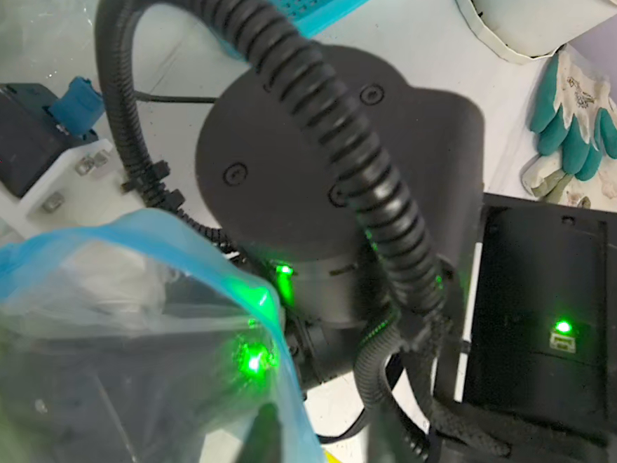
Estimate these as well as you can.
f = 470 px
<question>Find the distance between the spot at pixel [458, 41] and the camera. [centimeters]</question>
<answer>That's 51.2 centimeters.</answer>
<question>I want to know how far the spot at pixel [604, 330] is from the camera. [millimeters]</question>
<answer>Estimated at 153 millimeters.</answer>
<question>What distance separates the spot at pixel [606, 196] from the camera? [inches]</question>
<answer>Around 21.2 inches.</answer>
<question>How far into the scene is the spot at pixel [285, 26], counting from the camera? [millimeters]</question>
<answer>About 79 millimeters.</answer>
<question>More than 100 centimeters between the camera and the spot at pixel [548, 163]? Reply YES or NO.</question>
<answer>NO</answer>
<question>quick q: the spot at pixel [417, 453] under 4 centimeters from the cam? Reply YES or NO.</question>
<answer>NO</answer>
